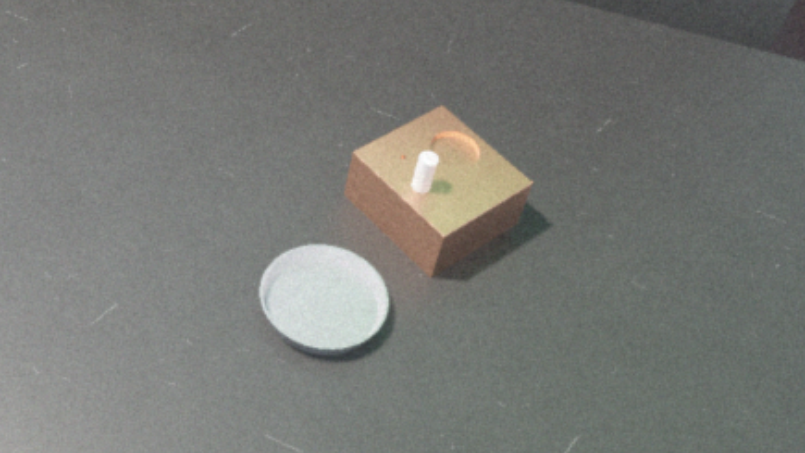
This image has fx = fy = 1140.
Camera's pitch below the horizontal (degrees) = 48
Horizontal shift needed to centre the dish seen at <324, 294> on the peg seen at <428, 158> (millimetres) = 115
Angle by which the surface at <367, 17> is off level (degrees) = 0
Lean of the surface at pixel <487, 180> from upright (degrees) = 90
